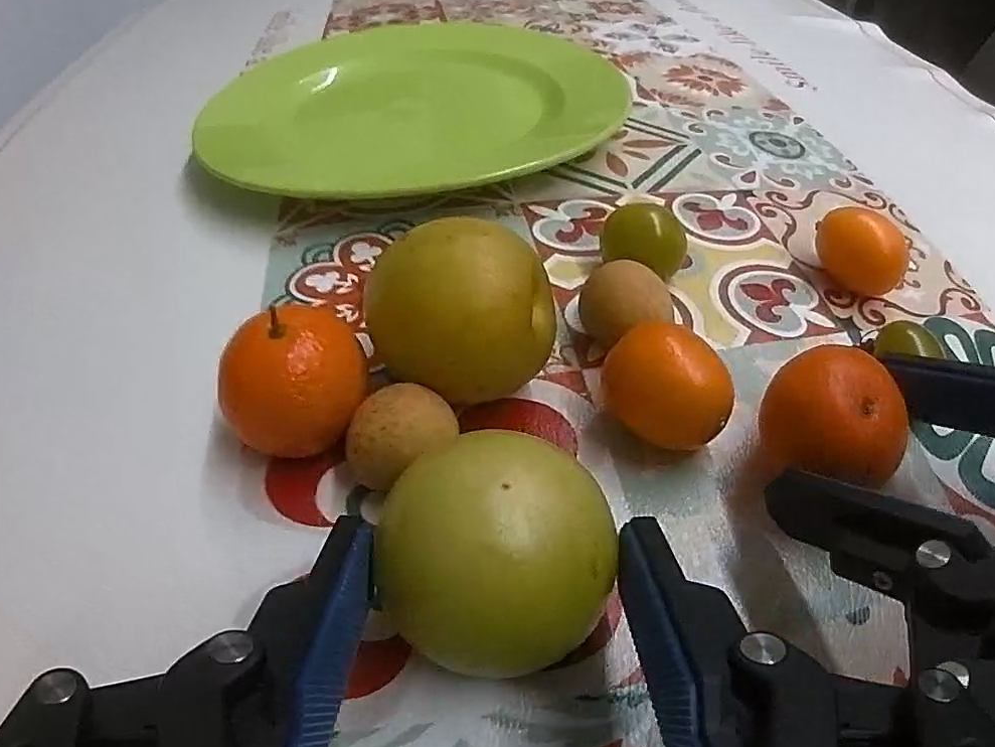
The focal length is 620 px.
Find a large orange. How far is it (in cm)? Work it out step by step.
Location: (292, 374)
Opposite edges: (292, 305), (292, 457)
Apparent size = 457 − 305 = 152 px
Real size ≈ 3.8 cm
Distance from the camera = focal length × real size ÷ apparent size = 620 × 3.8 ÷ 152 = 15.5 cm
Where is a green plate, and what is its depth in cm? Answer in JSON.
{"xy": [438, 106], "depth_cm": 30.2}
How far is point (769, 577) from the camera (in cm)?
13.7
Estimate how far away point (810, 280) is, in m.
0.21
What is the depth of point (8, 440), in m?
0.17
